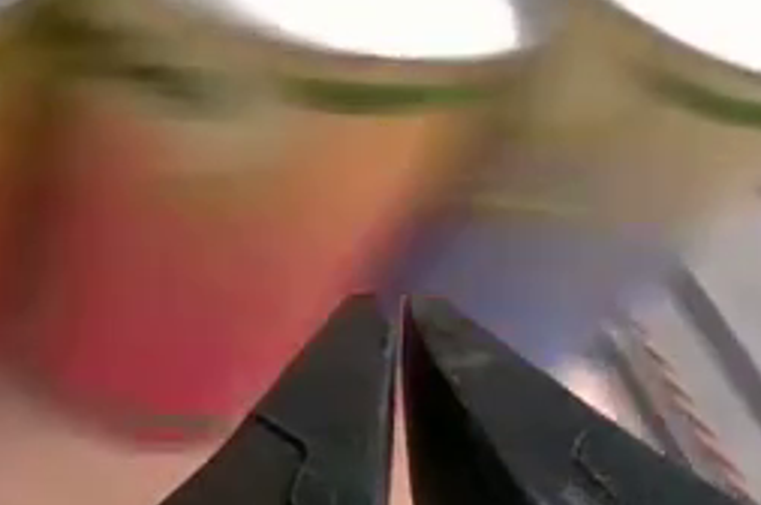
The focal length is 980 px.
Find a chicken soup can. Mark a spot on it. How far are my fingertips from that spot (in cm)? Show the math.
Where the fingertips would meet: at (417, 345), depth ~ 10.9 cm
Chicken soup can: at (299, 34), depth ~ 10.9 cm
Forward = object depth - fingertip depth = 10.9 - 10.9 = 0.0 cm
Right of the fingertips ~ -1.3 cm
Down from the fingertips ~ -3.4 cm
Straight-line distance = sqrt(forward**2 + right**2 + down**2) = sqrt(0.0**2 + (-1.3)**2 + (-3.4)**2) = 3.6 cm
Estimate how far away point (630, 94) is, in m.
0.147
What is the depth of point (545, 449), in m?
0.070
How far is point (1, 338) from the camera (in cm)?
16.6
